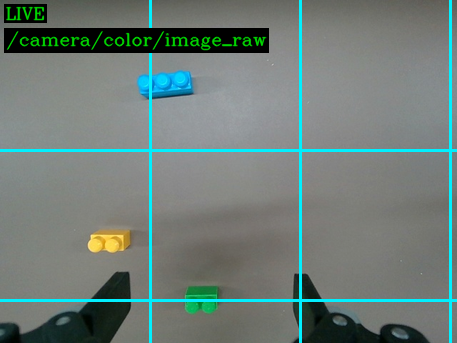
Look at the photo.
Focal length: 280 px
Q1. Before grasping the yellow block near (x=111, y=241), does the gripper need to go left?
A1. Yes.

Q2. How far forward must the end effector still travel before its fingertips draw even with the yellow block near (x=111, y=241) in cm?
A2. 33.6 cm.

